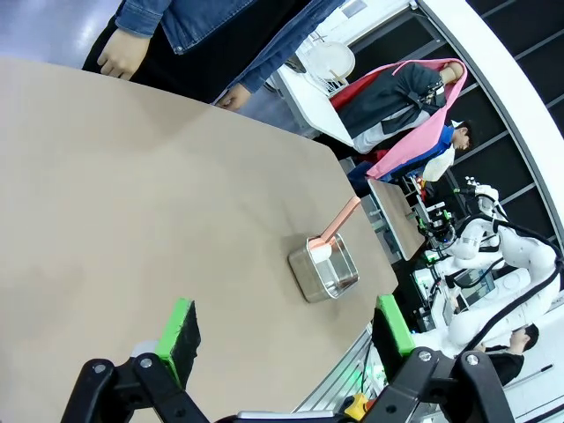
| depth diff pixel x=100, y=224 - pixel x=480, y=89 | -3.50 m |
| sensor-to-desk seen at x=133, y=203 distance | 0.39 m |
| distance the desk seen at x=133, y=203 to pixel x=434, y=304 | 2.14 m |
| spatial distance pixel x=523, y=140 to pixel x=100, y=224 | 4.82 m |
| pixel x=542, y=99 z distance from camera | 3.13 m |
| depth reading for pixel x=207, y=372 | 0.35 m |
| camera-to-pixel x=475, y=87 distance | 3.88 m |
